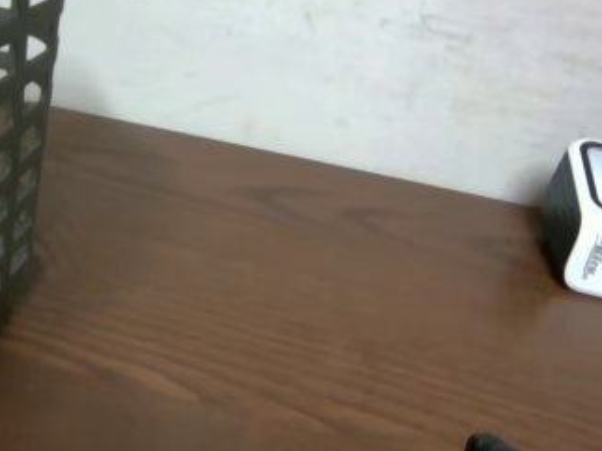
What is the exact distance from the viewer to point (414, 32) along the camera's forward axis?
56.5cm

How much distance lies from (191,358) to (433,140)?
0.37 meters

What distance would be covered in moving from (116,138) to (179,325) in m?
0.27

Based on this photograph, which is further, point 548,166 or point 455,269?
point 548,166

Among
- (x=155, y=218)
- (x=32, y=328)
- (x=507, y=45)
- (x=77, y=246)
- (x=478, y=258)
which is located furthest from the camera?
(x=507, y=45)

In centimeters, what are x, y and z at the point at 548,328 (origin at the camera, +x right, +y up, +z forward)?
(17.1, -7.3, 45.0)

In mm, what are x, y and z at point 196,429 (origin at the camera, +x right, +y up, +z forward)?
(-52, -102, 295)

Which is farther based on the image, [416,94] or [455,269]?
[416,94]

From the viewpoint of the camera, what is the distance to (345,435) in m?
0.32

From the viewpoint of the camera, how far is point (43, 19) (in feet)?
0.77

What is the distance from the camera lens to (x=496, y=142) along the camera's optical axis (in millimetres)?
610

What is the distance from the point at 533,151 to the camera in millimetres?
613

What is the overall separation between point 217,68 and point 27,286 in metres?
0.31

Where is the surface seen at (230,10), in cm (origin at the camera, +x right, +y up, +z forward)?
(-6.6, 19.7, 55.8)

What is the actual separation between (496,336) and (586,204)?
0.452 ft

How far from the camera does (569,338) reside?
1.459 ft

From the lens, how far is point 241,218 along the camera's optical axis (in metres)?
0.49

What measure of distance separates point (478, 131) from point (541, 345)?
244 mm

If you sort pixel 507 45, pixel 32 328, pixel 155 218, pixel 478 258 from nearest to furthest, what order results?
pixel 32 328 < pixel 155 218 < pixel 478 258 < pixel 507 45

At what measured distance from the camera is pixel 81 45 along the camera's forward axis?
576 mm

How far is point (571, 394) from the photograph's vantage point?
15.44 inches

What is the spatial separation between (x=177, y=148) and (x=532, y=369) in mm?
354

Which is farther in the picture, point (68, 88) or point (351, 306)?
point (68, 88)
